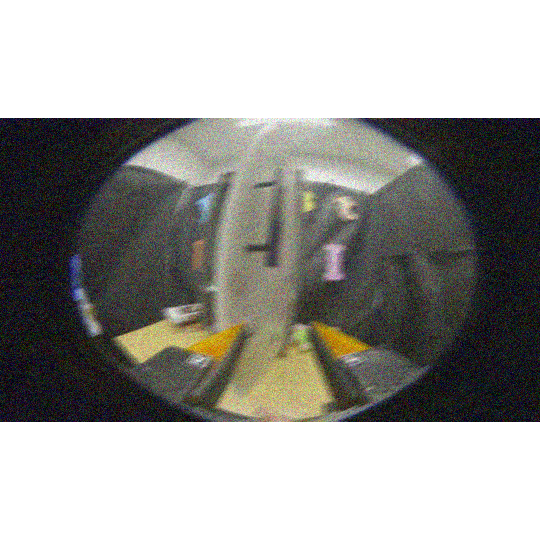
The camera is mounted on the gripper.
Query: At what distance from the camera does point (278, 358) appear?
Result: Close to 49 cm.
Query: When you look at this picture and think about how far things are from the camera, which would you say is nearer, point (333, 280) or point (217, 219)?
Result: Point (217, 219) is closer to the camera.
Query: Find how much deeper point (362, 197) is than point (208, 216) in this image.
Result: By about 39 cm.
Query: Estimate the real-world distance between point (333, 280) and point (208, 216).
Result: 90 cm or so.
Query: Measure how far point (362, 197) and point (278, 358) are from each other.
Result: Estimated: 151 cm.
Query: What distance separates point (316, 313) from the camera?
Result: It's roughly 95 cm from the lens.
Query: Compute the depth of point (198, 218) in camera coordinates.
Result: Roughly 94 cm from the viewpoint.
